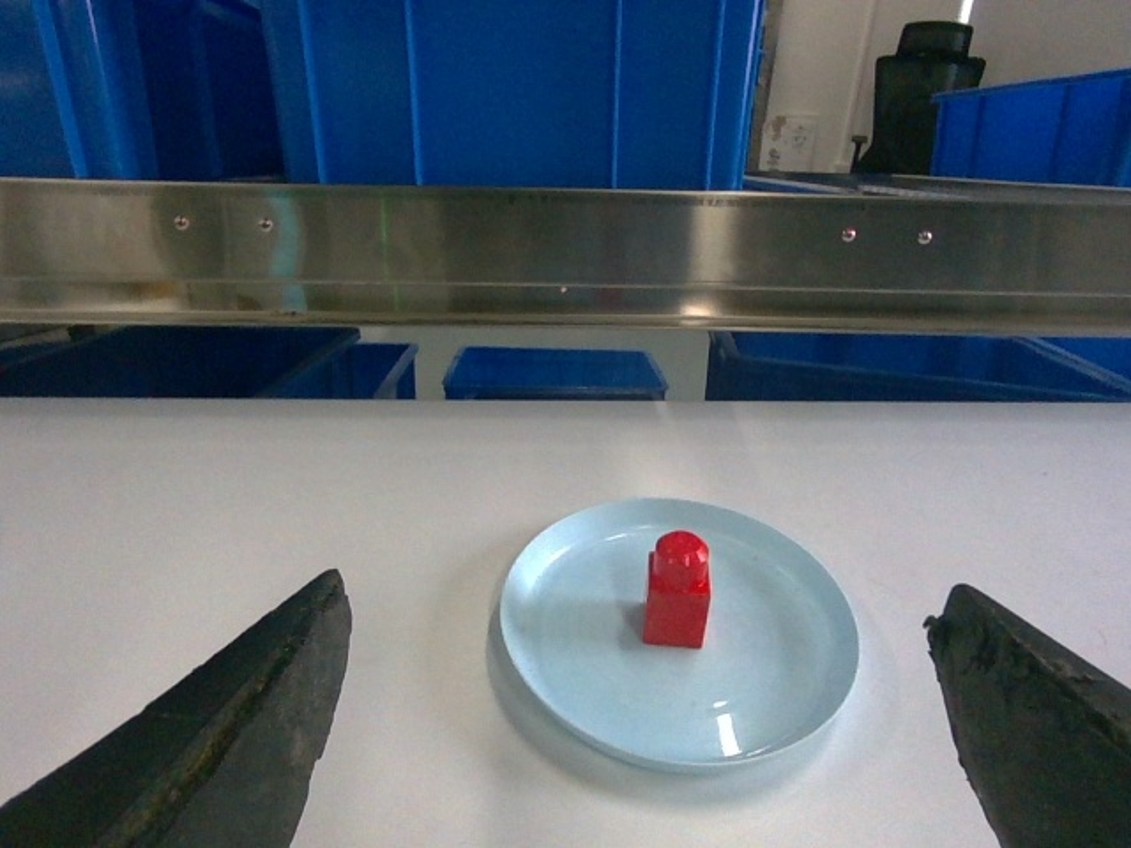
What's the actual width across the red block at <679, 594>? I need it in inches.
approx. 1.2 inches

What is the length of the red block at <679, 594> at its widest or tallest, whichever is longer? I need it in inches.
approx. 2.4 inches

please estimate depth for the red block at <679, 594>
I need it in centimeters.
approx. 34.6 centimeters

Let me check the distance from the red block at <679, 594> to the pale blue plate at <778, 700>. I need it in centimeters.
approx. 6.7 centimeters

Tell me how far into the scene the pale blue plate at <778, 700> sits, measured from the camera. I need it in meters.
approx. 0.335 meters

